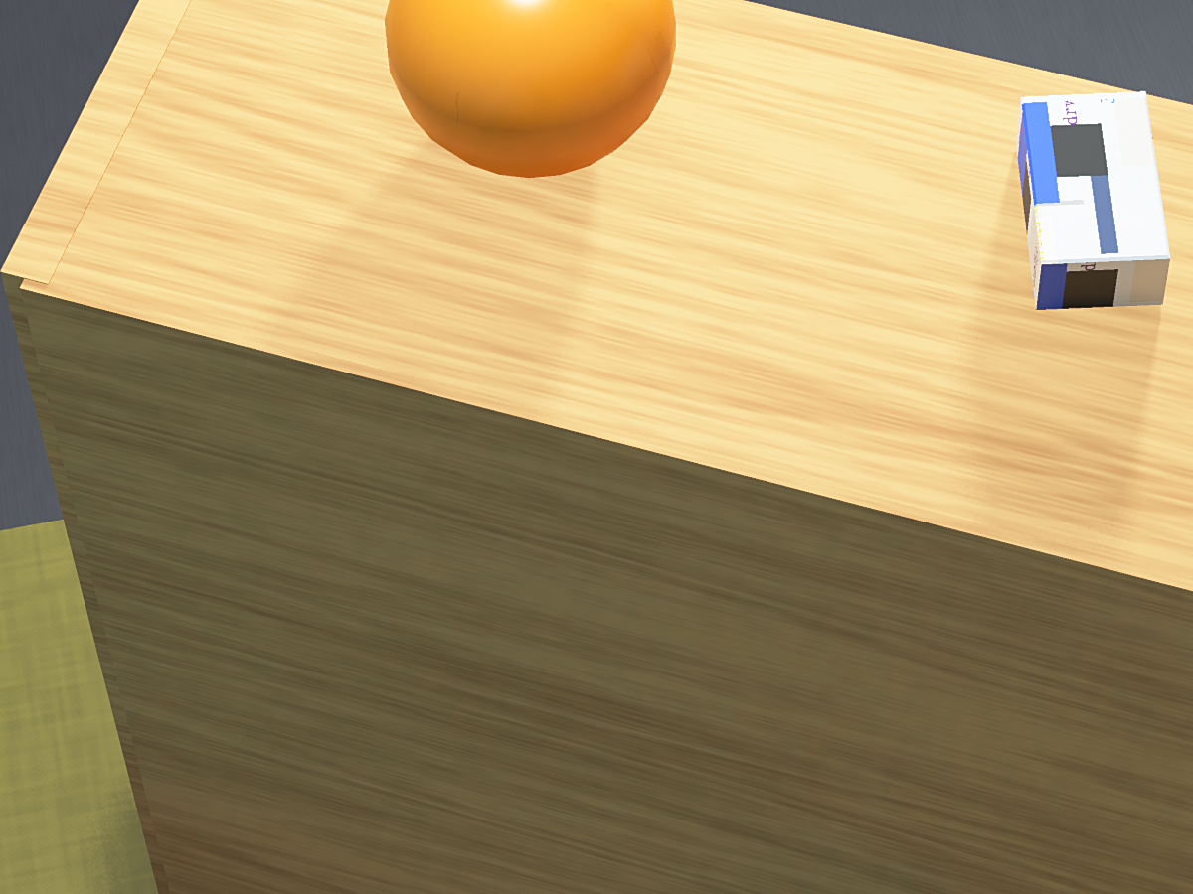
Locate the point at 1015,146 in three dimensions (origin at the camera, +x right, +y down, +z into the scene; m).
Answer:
(0.124, -0.089, 1.151)

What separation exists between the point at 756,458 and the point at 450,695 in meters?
0.198

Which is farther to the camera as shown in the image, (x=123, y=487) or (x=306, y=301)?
(x=123, y=487)

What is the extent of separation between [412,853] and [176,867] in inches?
4.57

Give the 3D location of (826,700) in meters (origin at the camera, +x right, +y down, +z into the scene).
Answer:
(0.069, 0.077, 1.175)

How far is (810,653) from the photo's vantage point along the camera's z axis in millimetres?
1155

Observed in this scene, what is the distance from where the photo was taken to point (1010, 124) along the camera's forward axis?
1156 mm

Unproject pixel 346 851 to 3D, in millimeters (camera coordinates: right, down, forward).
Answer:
(-88, 142, 1367)

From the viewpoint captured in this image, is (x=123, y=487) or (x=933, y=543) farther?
(x=123, y=487)

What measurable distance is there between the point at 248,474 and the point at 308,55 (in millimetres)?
128

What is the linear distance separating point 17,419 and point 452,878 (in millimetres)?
1234

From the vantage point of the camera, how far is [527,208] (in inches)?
44.99

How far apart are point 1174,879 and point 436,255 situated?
299 millimetres

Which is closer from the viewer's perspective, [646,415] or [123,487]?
[646,415]

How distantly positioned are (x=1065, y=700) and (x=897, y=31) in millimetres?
1613

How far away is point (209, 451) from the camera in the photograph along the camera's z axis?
117.2cm

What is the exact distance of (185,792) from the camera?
53.94 inches

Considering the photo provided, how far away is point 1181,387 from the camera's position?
1101 millimetres

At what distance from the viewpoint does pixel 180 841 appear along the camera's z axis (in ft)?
4.610

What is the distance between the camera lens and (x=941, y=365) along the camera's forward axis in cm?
110.8

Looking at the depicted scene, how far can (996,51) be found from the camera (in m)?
2.689
